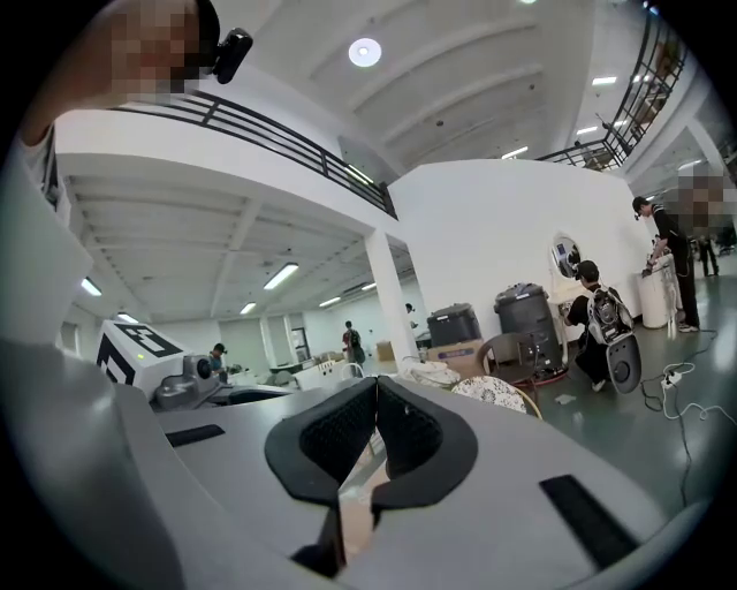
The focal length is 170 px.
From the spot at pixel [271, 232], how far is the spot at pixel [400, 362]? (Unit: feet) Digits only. 7.6
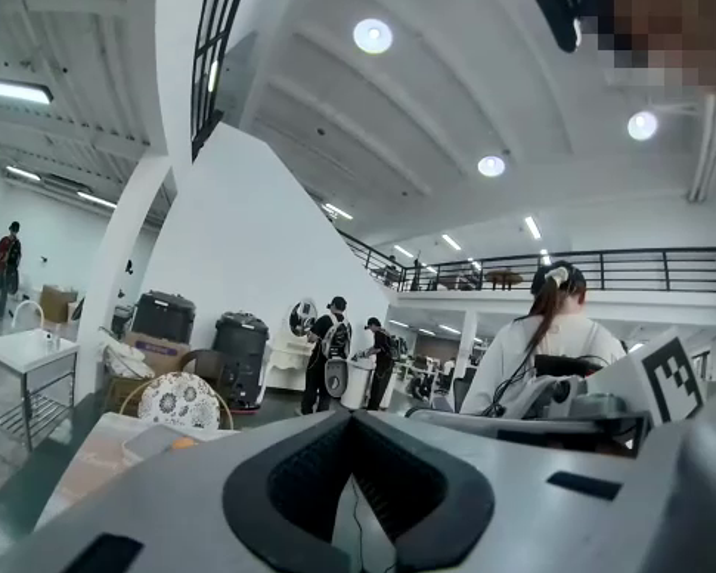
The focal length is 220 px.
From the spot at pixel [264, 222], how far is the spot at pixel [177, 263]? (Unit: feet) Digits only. 4.3
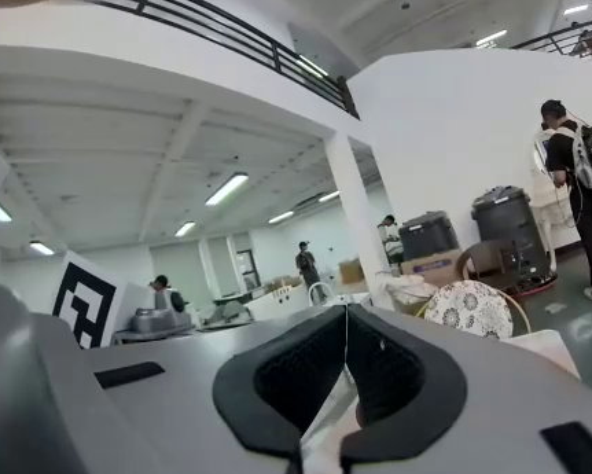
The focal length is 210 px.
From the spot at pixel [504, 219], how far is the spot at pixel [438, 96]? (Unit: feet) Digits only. 6.1
